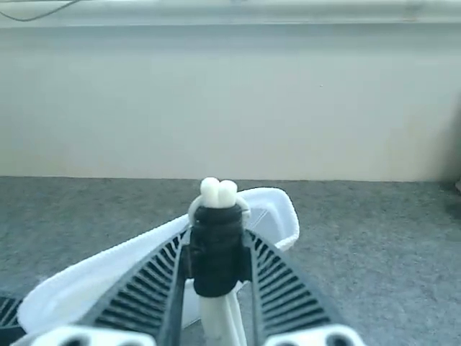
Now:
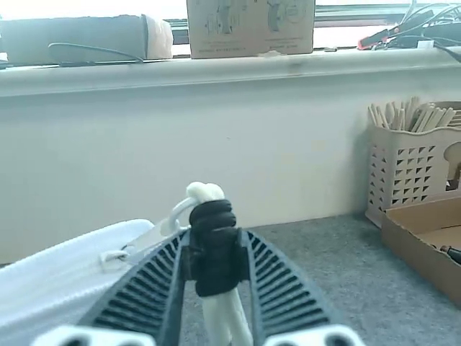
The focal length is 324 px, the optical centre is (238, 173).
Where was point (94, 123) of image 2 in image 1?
[191, 58]
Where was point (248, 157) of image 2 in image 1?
[337, 108]
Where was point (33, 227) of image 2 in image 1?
[130, 149]
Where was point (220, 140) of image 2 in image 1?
[310, 87]
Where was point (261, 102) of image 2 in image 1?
[363, 49]
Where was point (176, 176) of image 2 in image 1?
[261, 119]
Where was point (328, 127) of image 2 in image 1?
[435, 85]
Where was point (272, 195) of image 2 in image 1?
[355, 151]
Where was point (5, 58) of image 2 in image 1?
out of view
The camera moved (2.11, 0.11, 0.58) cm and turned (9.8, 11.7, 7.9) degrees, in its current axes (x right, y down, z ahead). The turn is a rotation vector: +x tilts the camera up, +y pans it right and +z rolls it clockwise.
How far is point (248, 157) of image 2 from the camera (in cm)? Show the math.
Match in image 1: (337, 108)
Lens distortion: small
Without the rotation = (337, 108) rotated by (-9.8, -11.7, -7.9) degrees = (261, 158)
Disparity in x = 261 - 248 = 13 px
Pixels from centre = 261 - 238 = 23 px
Depth = (focal length * move right - pixels from centre * move ahead) / disparity = (324 * 2.11 - 23 * 0.58) / 13 = (683.64 - 13.34) / 13 = 670.3 / 13 = 51.6 cm
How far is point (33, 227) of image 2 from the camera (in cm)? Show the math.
Match in image 1: (130, 149)
Lens distortion: small
Without the rotation = (130, 149) rotated by (-9.8, -11.7, -7.9) degrees = (50, 227)
Disparity in x = 50 - 33 = 17 px
Pixels from centre = 50 - 238 = -188 px
Depth = (focal length * move right - pixels from centre * move ahead) / disparity = (324 * 2.11 - (-188) * 0.58) / 17 = (683.64 - (-109.04)) / 17 = 792.68 / 17 = 46.6 cm
